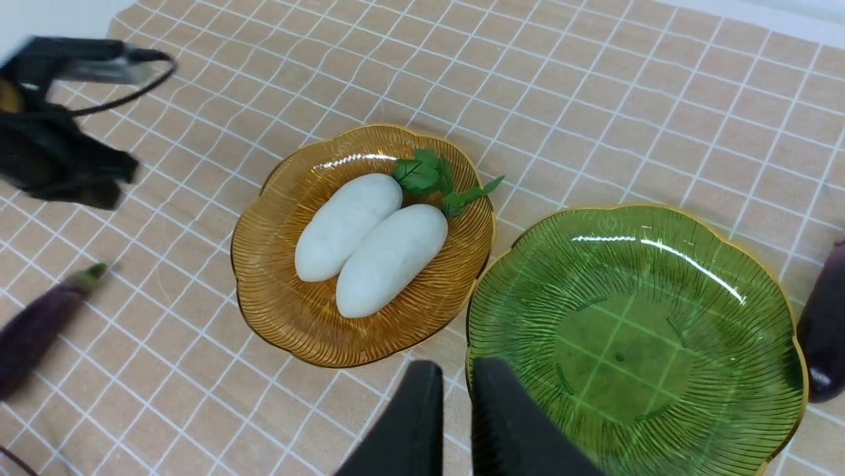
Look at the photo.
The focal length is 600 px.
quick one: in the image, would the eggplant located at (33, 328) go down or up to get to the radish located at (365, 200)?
Up
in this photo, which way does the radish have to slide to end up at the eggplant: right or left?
Left
